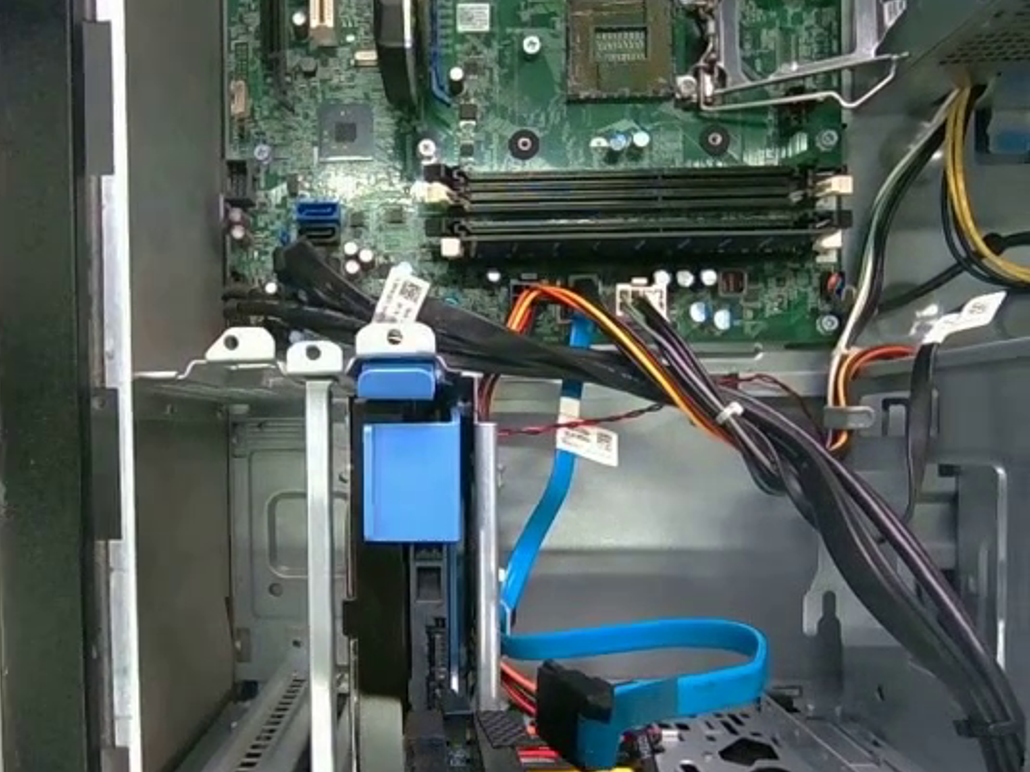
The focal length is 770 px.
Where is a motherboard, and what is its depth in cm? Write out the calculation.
Pixel: (495, 135)
Edge pixels: (228, 162), (842, 162)
Apparent span = 842 - 228 = 614 px
Physical span ≈ 24.2 cm
Distance from the camera = focal length · physical span / apparent span = 770 · 24.2 / 614 = 30.3 cm
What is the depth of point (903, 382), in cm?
25.3
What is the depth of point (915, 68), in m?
0.269
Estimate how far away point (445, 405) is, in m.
0.173
